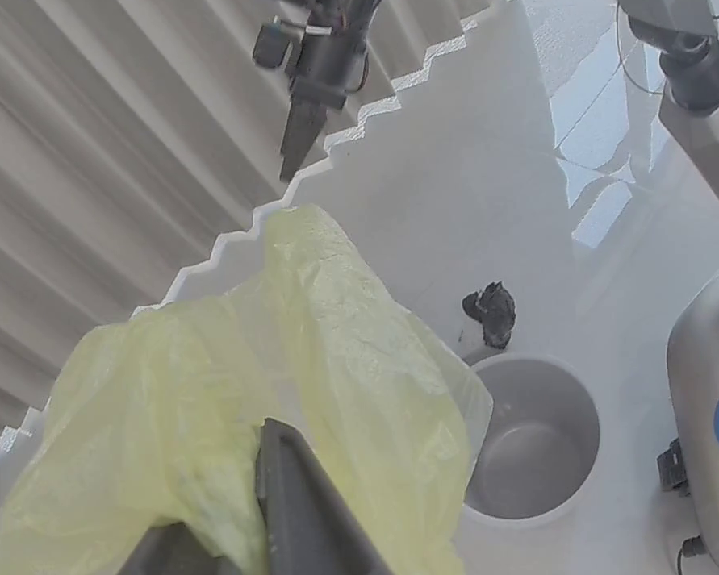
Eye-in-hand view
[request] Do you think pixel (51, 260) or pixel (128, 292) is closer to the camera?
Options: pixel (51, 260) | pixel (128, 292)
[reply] pixel (51, 260)
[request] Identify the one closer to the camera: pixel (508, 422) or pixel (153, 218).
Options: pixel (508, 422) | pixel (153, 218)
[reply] pixel (508, 422)
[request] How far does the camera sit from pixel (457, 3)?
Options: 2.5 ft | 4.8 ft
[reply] 4.8 ft
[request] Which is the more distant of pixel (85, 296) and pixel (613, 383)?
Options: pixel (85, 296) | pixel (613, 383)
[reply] pixel (85, 296)
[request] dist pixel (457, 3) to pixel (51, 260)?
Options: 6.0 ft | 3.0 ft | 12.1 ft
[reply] 6.0 ft
